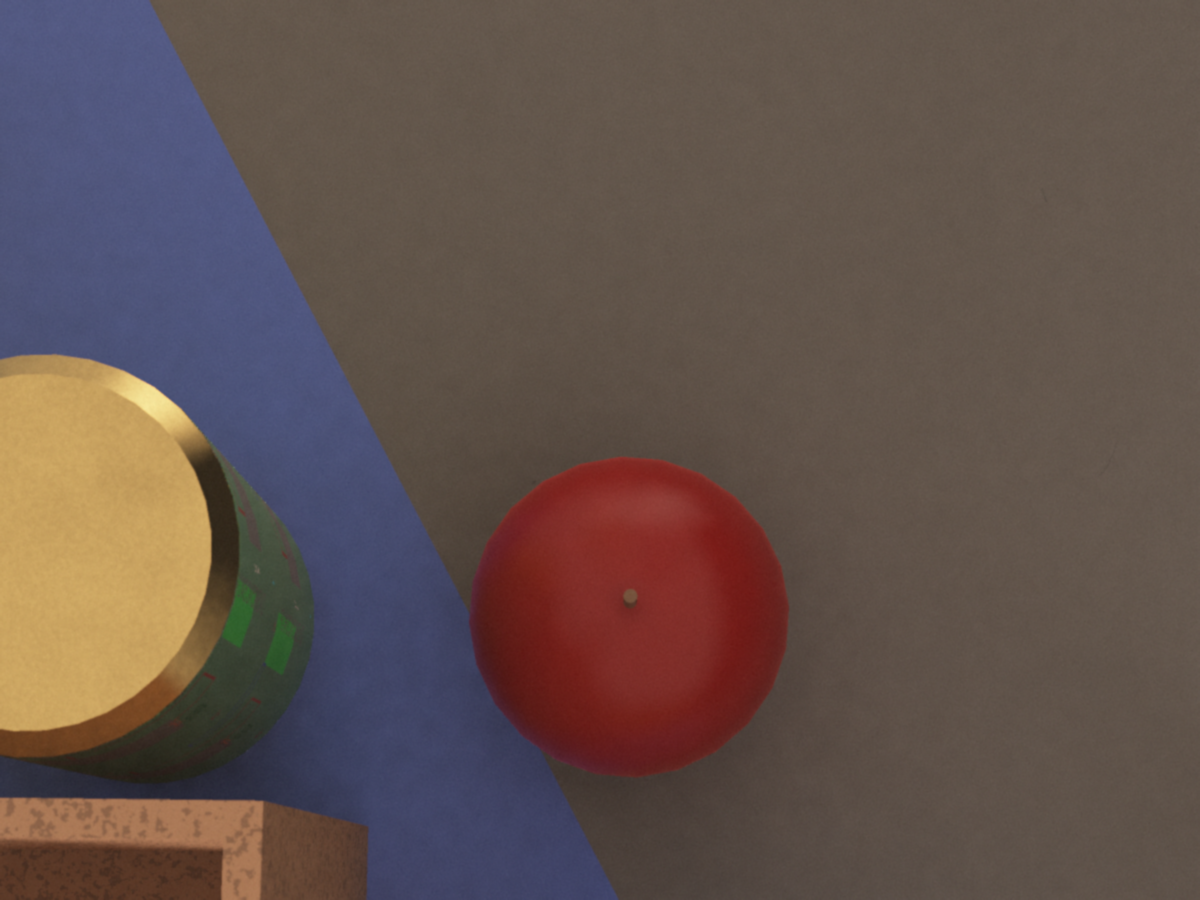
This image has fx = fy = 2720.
- Quick one: the can at (135, 583) or pixel (259, 725), which is farther out from the camera?
= pixel (259, 725)
- From pixel (285, 197), how far is the can at (135, 583)? [inches] Leave out the unit.
= 6.1
- Camera distance of pixel (37, 645)? [inches] Leave out the unit.
= 17.2
